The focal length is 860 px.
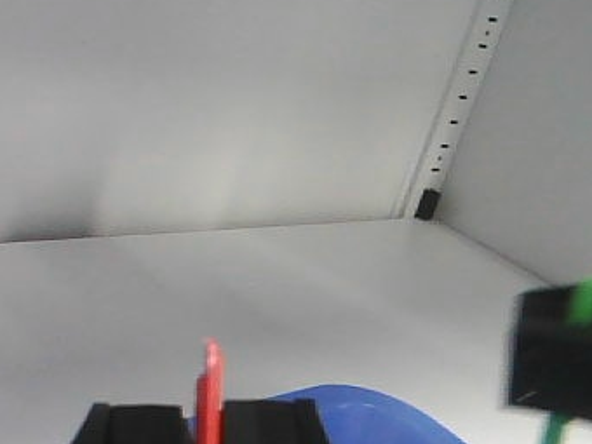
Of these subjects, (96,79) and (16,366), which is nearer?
(16,366)

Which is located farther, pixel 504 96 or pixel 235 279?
pixel 504 96

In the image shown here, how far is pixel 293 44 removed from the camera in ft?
1.76

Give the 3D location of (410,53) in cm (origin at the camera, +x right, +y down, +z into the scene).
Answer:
(7.8, -11.7, 61.2)

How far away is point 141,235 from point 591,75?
32.1 centimetres

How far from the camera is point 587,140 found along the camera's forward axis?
60.7 cm

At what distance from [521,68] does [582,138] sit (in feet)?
0.23

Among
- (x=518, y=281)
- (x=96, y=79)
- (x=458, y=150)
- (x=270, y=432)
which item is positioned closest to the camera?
(x=270, y=432)

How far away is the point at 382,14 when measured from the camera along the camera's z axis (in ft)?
1.90

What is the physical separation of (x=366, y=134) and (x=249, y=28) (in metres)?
0.15

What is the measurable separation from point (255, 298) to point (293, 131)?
0.14 meters

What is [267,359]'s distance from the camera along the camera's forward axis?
0.42 m

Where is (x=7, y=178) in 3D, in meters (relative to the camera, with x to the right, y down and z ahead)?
(-0.152, -0.023, 0.440)

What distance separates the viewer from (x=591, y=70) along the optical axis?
604mm

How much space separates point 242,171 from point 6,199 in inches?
6.49

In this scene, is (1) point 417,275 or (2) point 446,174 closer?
(1) point 417,275

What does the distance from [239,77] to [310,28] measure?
0.06 m

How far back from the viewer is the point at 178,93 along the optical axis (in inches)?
19.39

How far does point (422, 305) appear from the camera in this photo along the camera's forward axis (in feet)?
1.76

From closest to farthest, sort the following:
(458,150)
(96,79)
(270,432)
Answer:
(270,432) → (96,79) → (458,150)

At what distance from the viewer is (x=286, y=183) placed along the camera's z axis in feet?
1.93

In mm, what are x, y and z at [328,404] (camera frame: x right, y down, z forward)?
(12, 72, 337)

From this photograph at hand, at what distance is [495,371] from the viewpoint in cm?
48.4
